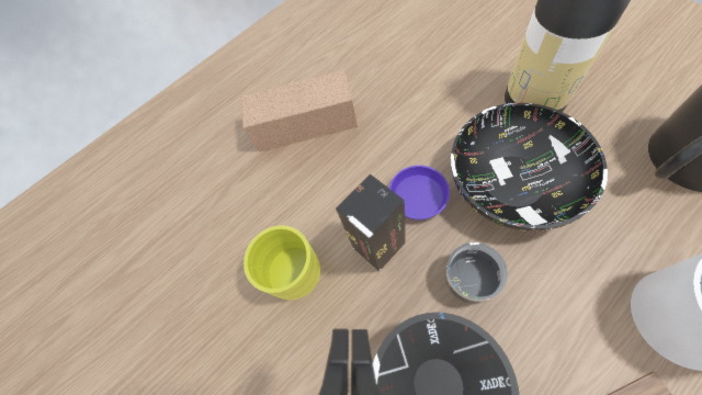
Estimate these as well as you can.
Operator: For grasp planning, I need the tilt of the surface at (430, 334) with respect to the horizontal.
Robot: 55 deg
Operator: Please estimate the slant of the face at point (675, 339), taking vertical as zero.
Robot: 0 deg
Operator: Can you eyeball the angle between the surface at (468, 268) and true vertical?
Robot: 90 deg
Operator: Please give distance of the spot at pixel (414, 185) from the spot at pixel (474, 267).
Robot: 9.3 centimeters
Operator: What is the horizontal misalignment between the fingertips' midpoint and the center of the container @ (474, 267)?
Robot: 10.1 centimeters
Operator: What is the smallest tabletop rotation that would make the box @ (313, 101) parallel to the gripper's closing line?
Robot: 12 deg
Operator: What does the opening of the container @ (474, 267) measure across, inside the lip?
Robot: 4.1 centimeters
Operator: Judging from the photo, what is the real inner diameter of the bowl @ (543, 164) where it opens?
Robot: 11.8 centimeters
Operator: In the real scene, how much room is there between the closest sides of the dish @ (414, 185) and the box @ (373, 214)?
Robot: 1.5 centimeters
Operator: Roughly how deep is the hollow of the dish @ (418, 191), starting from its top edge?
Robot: 1.0 centimeters
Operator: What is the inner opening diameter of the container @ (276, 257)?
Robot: 4.9 centimeters
